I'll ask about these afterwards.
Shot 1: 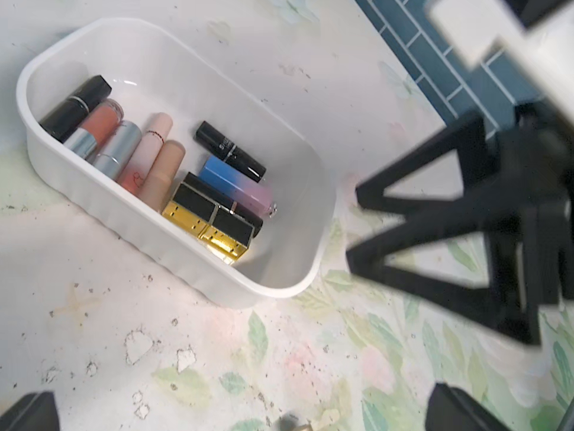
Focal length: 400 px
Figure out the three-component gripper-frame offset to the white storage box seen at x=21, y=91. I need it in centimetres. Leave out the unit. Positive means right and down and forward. [-14.2, -1.5, +18.9]
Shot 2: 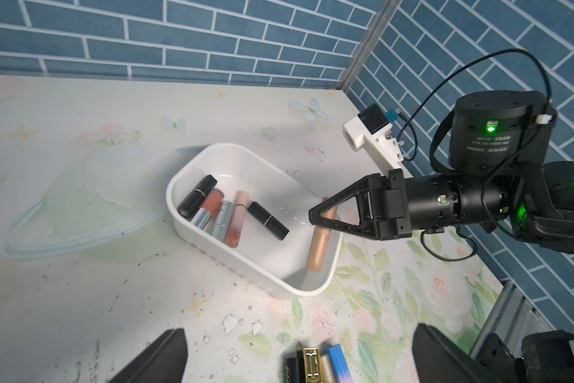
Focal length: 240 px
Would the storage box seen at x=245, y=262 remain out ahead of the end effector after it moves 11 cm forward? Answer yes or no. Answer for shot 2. yes
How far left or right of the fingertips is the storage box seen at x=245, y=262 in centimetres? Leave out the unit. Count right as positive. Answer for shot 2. -6.5
